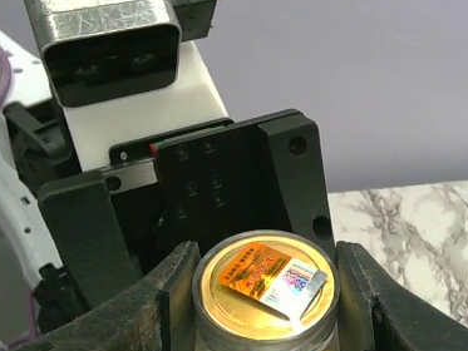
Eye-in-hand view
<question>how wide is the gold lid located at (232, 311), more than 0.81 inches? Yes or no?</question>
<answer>Yes.</answer>
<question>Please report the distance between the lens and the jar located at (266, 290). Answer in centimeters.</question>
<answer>12.9 centimeters.</answer>
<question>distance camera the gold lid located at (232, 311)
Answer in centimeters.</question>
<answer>12.4 centimeters.</answer>
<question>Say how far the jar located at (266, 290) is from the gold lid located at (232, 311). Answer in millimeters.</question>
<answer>10 millimeters.</answer>
